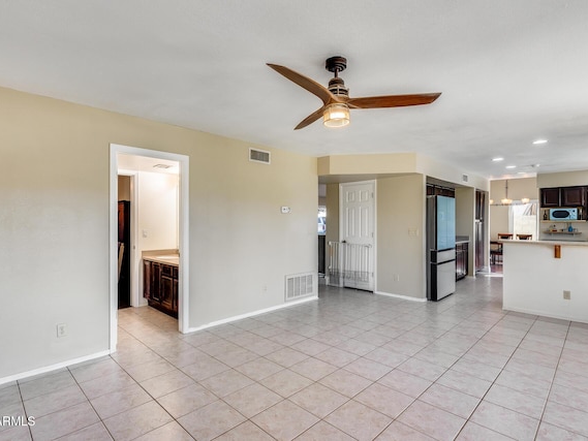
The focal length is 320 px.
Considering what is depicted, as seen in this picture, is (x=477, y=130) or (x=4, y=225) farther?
(x=477, y=130)

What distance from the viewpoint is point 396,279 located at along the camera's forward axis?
232 inches

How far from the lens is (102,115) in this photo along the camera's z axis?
3.31 m

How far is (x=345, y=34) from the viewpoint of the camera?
1941mm

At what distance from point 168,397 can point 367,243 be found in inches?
180

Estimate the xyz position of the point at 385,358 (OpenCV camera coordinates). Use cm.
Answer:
(93, 140, 325)

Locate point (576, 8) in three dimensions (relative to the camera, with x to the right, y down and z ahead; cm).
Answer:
(149, -112, 170)

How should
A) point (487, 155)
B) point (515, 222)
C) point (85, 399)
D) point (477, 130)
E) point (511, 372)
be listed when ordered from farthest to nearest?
point (515, 222)
point (487, 155)
point (477, 130)
point (511, 372)
point (85, 399)

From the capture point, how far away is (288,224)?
5300mm

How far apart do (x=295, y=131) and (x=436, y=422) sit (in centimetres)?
331

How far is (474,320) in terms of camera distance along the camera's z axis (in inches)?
179

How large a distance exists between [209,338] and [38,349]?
5.30 ft

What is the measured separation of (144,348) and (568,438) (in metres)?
3.70

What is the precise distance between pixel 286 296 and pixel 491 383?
309 centimetres

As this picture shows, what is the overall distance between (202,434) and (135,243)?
3881 millimetres

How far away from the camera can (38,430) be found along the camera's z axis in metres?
2.13

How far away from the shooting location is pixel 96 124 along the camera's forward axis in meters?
3.27

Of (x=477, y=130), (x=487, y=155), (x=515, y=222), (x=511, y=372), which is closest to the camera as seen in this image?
(x=511, y=372)

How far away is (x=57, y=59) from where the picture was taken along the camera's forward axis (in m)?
2.29

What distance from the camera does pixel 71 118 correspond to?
3.11 meters

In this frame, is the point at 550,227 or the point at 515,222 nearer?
the point at 550,227

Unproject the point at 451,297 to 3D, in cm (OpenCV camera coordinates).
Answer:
(287, 141, 586)

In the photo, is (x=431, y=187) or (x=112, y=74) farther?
(x=431, y=187)
